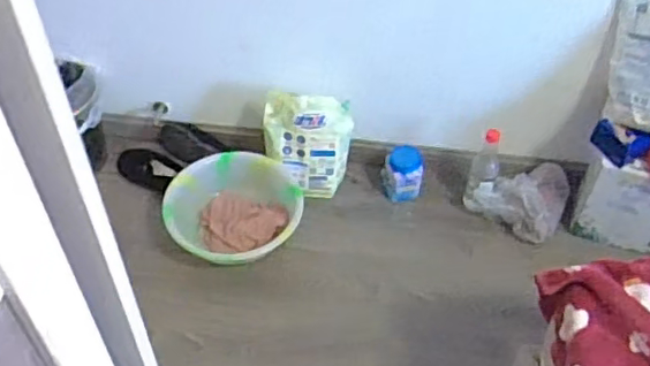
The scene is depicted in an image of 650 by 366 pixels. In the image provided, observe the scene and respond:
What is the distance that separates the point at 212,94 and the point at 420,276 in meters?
0.741

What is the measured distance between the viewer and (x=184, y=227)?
1.686m

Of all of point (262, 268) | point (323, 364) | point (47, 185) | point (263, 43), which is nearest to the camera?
point (47, 185)

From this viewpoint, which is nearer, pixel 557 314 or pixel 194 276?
pixel 557 314

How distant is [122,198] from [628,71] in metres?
1.272

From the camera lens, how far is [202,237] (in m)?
1.708

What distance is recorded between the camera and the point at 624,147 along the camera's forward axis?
5.342 feet

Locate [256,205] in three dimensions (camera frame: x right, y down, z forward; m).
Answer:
(-0.171, 0.056, 1.723)

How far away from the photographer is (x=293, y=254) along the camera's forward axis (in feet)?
5.568

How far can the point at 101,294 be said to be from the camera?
1.682 ft

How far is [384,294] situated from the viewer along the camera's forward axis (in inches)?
69.91

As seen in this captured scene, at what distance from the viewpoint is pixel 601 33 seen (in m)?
1.574

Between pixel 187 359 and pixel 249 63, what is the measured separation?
0.819m

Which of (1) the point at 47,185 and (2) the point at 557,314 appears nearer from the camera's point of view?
(1) the point at 47,185

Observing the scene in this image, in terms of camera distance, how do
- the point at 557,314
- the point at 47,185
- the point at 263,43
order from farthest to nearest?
the point at 263,43 > the point at 557,314 > the point at 47,185

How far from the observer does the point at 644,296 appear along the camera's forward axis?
3.488 feet

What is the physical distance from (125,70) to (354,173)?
67.3cm

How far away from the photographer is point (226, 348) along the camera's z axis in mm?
1467

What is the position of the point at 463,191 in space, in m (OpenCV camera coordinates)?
(0.362, 0.023, 1.804)

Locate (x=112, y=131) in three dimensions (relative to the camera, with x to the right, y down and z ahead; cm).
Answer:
(-57.9, -14.0, 188.6)

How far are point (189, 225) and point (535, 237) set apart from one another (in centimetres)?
86.1

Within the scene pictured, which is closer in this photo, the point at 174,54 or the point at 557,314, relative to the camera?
the point at 557,314

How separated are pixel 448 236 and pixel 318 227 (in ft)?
1.157
